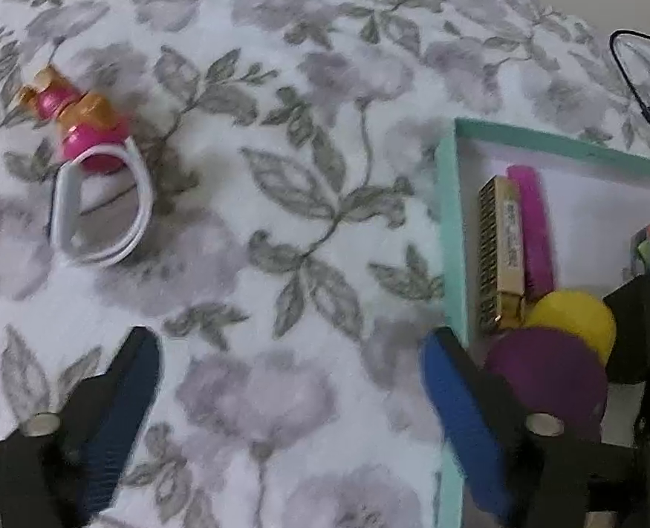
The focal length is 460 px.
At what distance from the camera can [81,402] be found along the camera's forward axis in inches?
3.01

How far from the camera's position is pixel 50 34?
24.6 cm

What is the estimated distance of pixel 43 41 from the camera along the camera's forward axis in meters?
0.243

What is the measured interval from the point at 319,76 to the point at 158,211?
0.408 feet

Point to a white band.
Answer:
(91,167)

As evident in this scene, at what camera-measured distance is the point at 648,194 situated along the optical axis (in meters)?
0.263

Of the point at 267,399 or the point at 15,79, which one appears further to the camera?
the point at 15,79

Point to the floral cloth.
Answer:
(291,63)

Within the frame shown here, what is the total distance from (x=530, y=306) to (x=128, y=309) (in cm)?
19.6

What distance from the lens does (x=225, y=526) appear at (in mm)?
170

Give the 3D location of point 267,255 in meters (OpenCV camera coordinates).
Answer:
(-0.027, -0.004, 0.215)

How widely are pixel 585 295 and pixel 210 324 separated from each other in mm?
170

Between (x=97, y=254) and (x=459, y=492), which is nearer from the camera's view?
(x=459, y=492)

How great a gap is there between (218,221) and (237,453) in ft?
0.358

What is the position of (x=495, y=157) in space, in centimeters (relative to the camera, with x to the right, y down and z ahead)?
(9.9, -5.9, 24.6)

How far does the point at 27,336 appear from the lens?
0.599 ft

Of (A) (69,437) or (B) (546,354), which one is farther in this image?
(B) (546,354)

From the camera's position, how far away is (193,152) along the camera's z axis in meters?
0.228

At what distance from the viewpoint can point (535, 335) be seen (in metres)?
0.169
